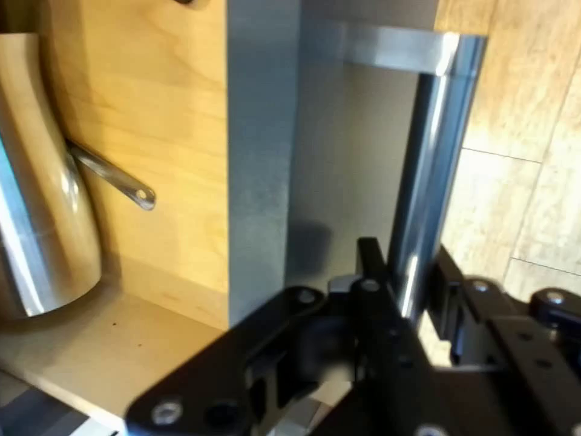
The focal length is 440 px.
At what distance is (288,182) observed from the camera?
0.437ft

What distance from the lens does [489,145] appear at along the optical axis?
0.752 m

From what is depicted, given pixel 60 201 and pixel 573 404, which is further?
pixel 60 201

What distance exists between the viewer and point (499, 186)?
2.523 ft

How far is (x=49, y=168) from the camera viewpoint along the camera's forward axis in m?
0.227

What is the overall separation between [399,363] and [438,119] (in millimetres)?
72

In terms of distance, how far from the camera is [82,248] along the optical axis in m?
0.253

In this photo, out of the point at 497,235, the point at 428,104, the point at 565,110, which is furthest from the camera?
the point at 497,235

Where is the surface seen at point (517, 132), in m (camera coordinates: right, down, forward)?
(0.380, -0.144, 0.725)

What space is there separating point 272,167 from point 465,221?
76.5 cm

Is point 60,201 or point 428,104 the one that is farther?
point 60,201

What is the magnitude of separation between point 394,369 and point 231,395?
0.032 metres

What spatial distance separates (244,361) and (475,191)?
2.561 ft

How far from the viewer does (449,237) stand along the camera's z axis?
2.770ft

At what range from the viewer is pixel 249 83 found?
125mm

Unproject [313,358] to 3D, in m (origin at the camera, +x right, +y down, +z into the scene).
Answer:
(0.006, 0.038, 0.120)

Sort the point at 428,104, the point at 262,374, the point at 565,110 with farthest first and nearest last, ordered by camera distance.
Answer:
the point at 565,110 > the point at 428,104 > the point at 262,374

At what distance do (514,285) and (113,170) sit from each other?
0.792 meters

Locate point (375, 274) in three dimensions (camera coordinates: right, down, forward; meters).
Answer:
(0.026, 0.017, 0.136)

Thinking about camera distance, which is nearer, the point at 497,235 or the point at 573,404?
the point at 573,404

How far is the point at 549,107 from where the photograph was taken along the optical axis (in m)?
0.690

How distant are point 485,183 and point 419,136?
2.362 ft

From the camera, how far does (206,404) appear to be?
0.280 feet
